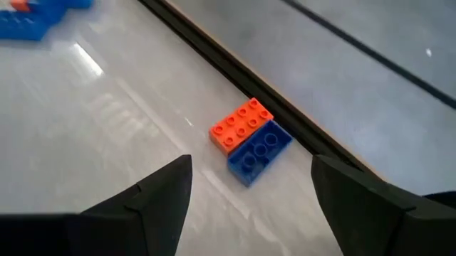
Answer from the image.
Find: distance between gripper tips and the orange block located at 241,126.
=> 0.137 meters
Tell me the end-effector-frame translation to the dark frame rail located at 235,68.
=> left: 0.001 meters, up: 0.022 meters and forward: 0.204 meters
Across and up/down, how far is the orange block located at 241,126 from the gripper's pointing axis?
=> right: 0.004 meters and down: 0.030 meters
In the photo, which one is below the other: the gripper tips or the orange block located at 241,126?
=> the gripper tips
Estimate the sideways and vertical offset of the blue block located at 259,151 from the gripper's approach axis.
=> right: 0.022 meters and down: 0.051 meters
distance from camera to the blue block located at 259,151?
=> 0.237 meters
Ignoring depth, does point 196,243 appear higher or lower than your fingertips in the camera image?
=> lower
